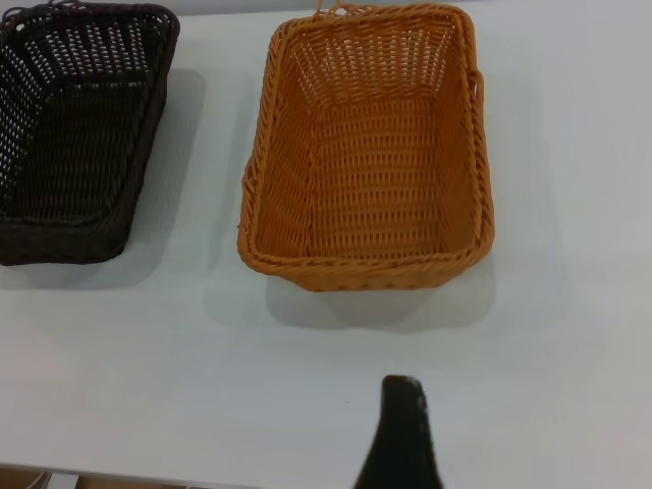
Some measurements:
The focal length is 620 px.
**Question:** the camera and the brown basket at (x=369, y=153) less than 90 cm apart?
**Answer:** yes

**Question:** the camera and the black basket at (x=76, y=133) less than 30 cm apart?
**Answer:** no

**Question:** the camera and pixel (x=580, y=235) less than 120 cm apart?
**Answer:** yes

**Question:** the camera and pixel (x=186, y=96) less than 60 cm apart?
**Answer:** no

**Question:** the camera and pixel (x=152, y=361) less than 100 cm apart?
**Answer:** yes

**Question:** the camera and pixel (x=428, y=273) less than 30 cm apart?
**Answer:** no

